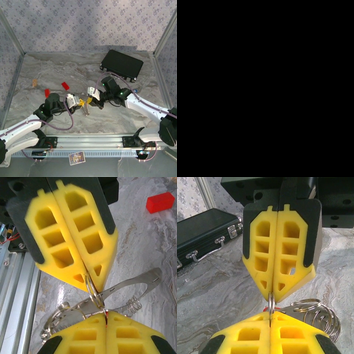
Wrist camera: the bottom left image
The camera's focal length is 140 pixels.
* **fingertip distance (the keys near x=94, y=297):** 1.7 cm.
